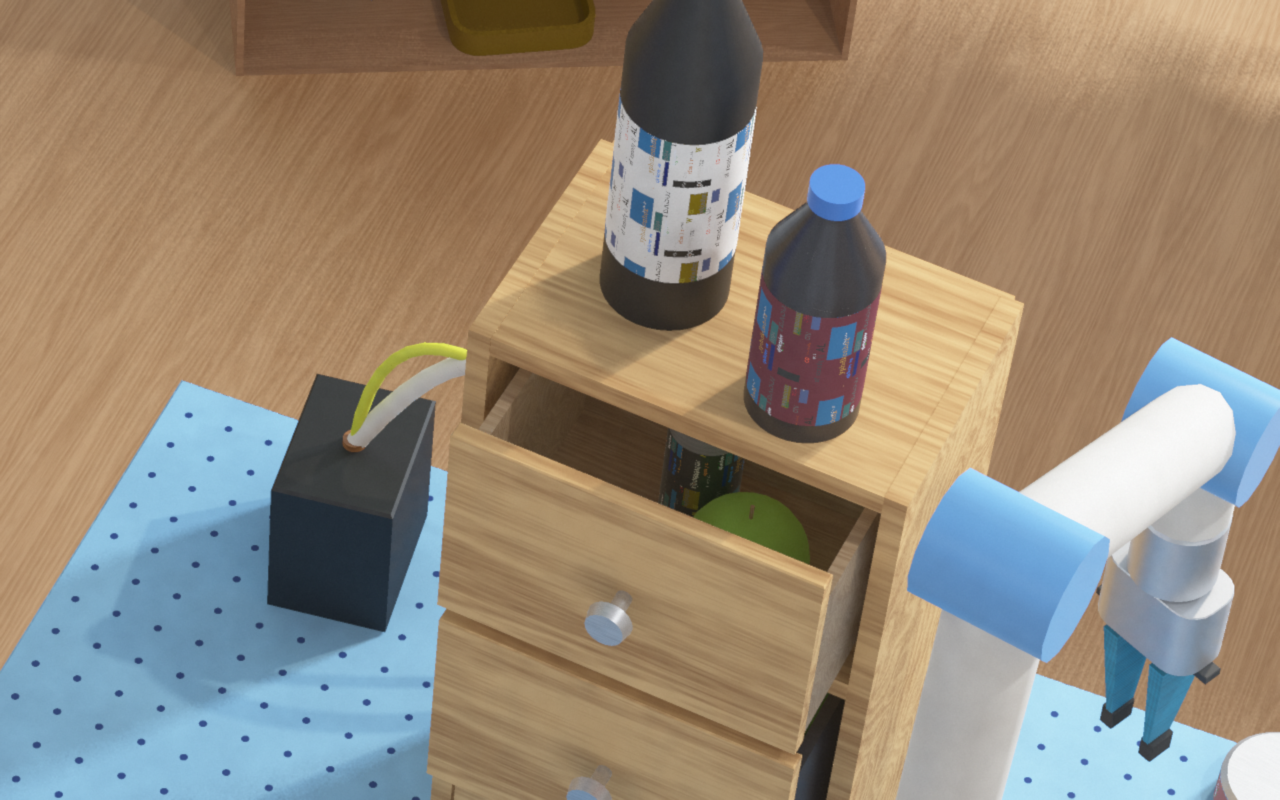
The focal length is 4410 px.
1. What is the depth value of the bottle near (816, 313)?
Roughly 7.9 ft.
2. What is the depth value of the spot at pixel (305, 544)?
Roughly 9.8 ft.
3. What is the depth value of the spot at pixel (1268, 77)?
Roughly 15.3 ft.
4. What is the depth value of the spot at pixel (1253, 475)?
Roughly 7.7 ft.
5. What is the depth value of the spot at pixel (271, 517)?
Roughly 9.7 ft.
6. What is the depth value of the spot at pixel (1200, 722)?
Roughly 13.4 ft.
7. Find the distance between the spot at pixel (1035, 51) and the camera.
Roughly 15.3 ft.
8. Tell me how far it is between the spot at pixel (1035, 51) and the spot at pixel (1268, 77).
Roughly 0.8 ft.
